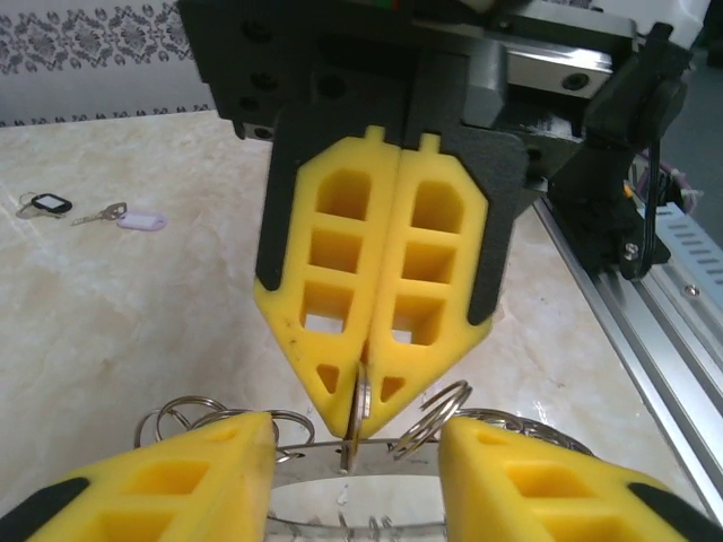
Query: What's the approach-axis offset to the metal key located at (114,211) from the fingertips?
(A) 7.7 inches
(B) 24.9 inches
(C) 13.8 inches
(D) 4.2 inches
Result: C
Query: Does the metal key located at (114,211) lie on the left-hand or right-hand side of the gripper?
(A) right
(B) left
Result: B
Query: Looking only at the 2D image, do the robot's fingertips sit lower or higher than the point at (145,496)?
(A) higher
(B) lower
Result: A
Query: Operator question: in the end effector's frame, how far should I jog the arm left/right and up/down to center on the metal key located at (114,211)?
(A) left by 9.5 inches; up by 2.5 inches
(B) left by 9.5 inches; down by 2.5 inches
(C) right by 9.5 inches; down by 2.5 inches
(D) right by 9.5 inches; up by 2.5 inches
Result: B
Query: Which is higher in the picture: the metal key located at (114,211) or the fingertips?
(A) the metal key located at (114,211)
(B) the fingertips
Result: A
